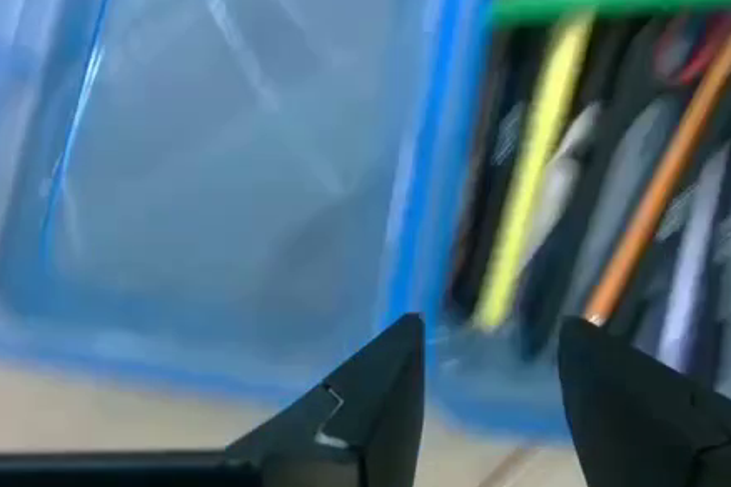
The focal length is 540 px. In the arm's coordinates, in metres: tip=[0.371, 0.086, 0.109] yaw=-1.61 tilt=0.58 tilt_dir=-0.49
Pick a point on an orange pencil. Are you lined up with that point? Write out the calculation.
Orange pencil: pixel (665, 180)
Going straight down, the gripper lands at: (395, 336)
Gap right in the picture ≈ 0.114 m
Gap up in the picture ≈ 0.065 m
Picture right, in the arm's axes = (cos(yaw), sin(yaw)) = (cos(-1.61), sin(-1.61)) = (-0.039, -0.999)
Picture up, in the arm's axes = (-sin(yaw), cos(yaw)) = (0.999, -0.039)
Move = gap right * picture right + gap up * picture up = 0.114 * (-0.039, -0.999) + 0.065 * (0.999, -0.039) = (0.060, -0.116) m
Goal = tip + move = (0.371, 0.086) + (0.060, -0.116) = (0.431, -0.030) m
Distance to move = sqrt(0.060^2 + (-0.116)^2) = 0.131 m
Lined up (within 0.02 m)? 0.131 >= 0.02, so no
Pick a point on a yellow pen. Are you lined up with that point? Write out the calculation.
Yellow pen: pixel (531, 155)
Going straight down, the gripper lands at: (395, 336)
Gap right in the picture ≈ 0.050 m
Gap up in the picture ≈ 0.071 m
Picture right, in the arm's axes = (cos(yaw), sin(yaw)) = (cos(-1.61), sin(-1.61)) = (-0.039, -0.999)
Picture up, in the arm's axes = (-sin(yaw), cos(yaw)) = (0.999, -0.039)
Move = gap right * picture right + gap up * picture up = 0.050 * (-0.039, -0.999) + 0.071 * (0.999, -0.039) = (0.069, -0.053) m
Goal = tip + move = (0.371, 0.086) + (0.069, -0.053) = (0.440, 0.033) m
Distance to move = sqrt(0.069^2 + (-0.053)^2) = 0.087 m
Lined up (within 0.02 m)? 0.087 >= 0.02, so no
